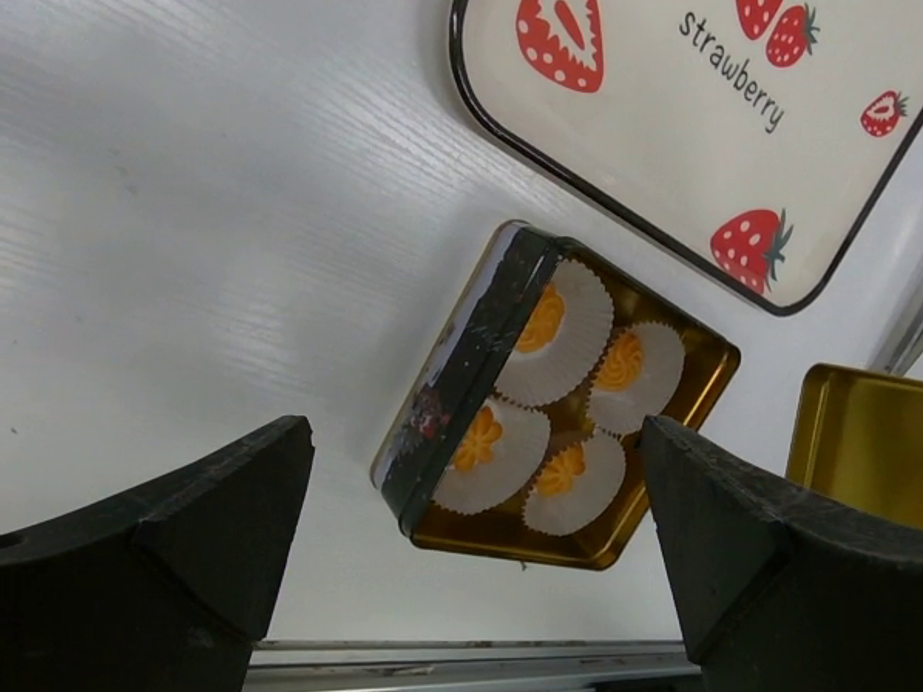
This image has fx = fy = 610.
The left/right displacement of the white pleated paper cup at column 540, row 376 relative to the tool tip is 3.1 centimeters right.
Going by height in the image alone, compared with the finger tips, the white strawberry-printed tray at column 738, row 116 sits higher.
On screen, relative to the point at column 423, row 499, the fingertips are higher.
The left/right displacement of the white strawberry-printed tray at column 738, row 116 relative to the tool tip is 15.1 centimeters right.
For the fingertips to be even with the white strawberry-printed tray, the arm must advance 25.8 centimeters.
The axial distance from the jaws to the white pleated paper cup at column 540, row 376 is 12.9 centimeters.
